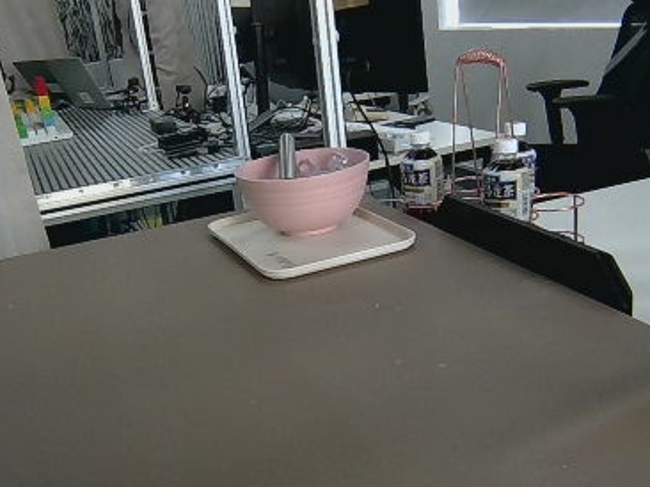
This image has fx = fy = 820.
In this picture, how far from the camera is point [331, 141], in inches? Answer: That's 55.2 inches.
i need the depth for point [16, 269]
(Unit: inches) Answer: Its depth is about 47.3 inches.
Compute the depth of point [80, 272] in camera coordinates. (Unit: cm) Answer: Estimated at 114.8 centimetres.
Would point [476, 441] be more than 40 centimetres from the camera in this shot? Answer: Yep
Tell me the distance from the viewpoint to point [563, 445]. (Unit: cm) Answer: 60.2 centimetres or so.
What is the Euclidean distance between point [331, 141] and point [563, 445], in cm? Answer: ~87.8 centimetres
